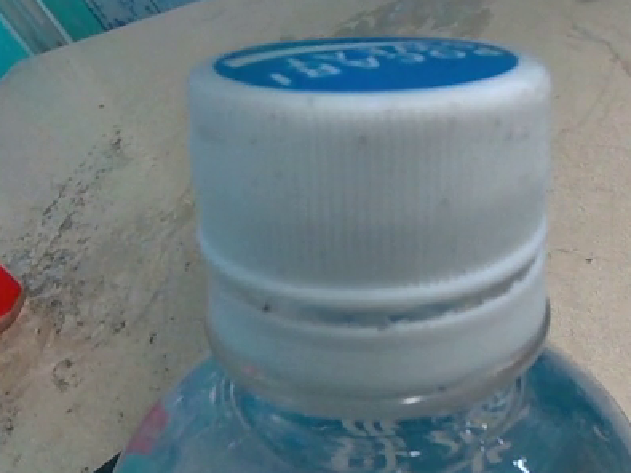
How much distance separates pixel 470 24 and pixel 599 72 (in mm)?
108

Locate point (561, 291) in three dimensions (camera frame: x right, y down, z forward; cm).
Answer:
(8.7, 2.0, 21.3)

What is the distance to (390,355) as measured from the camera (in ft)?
0.15

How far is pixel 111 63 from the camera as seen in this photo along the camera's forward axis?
0.61m

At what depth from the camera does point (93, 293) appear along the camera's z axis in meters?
0.34

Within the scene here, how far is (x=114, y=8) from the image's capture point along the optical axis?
74.8 cm

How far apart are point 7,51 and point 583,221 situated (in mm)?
724

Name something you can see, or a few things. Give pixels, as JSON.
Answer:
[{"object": "cap", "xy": [366, 198]}]

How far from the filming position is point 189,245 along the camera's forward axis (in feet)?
1.10

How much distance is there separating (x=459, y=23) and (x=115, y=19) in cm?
51.0

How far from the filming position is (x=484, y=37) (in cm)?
35.7

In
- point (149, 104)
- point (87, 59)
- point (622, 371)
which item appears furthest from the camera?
point (87, 59)

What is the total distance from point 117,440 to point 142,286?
0.291 ft

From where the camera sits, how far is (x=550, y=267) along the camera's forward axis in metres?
0.22

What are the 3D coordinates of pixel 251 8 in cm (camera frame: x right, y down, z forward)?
(-5.5, -19.9, 55.6)

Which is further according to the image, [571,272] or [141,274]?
[141,274]

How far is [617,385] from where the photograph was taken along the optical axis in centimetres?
18.0

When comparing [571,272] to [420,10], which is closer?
[571,272]
